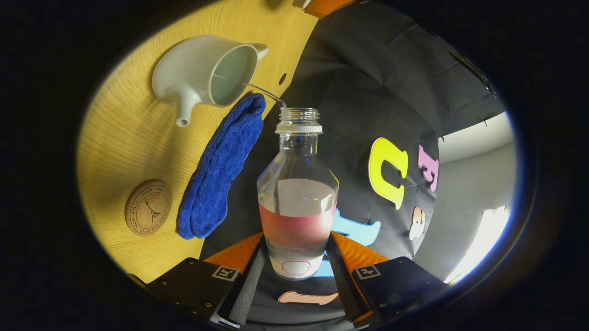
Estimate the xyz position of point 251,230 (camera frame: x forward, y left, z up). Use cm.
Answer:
(44.4, 15.1, -23.1)

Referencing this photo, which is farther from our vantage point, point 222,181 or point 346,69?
point 346,69

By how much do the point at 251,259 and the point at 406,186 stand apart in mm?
879

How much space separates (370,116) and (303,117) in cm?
73.5

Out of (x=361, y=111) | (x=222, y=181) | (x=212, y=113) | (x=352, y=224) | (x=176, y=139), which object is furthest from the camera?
(x=361, y=111)

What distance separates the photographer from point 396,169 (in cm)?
65.6

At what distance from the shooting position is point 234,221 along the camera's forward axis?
1.446 ft

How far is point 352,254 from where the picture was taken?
0.285 feet

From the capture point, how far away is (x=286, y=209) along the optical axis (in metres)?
0.09

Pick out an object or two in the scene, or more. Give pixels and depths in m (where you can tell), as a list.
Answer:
- folded blue towel [221,170]: 0.287 m
- clear water bottle [298,207]
- round cork coaster [148,208]
- white teapot [198,69]

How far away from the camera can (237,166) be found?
34.3cm

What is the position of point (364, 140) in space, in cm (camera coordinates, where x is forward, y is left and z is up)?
(61.6, -31.7, 15.3)

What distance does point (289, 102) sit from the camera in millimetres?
532

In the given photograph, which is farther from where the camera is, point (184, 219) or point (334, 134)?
point (334, 134)

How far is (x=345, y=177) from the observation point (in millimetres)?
560

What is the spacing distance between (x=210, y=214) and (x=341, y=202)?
44.5cm

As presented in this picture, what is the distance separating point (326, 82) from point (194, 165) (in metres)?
0.71

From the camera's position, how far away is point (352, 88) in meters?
0.65
